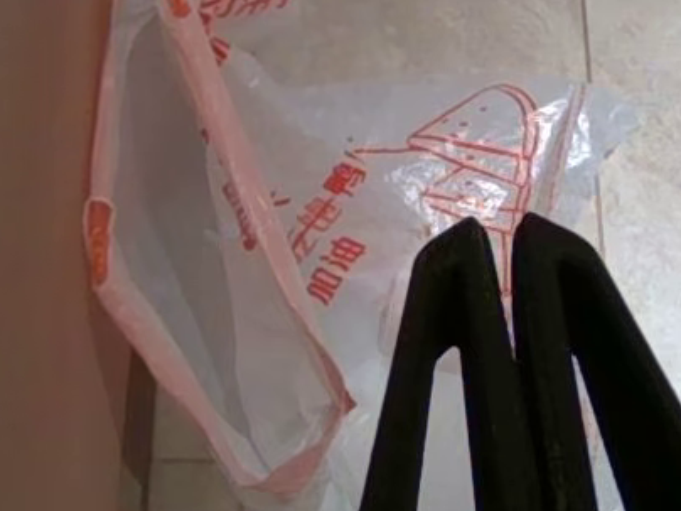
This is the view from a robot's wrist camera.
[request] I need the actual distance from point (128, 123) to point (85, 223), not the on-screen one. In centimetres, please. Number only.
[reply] 5.5
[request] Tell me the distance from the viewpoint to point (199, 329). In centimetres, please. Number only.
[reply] 52.0
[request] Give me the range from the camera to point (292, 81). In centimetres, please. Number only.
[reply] 80.1
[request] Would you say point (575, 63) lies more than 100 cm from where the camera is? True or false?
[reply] false
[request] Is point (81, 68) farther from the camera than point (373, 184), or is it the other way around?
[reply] point (373, 184)
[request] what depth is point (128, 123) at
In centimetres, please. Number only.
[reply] 54.8
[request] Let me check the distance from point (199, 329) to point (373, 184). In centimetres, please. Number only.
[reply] 27.2
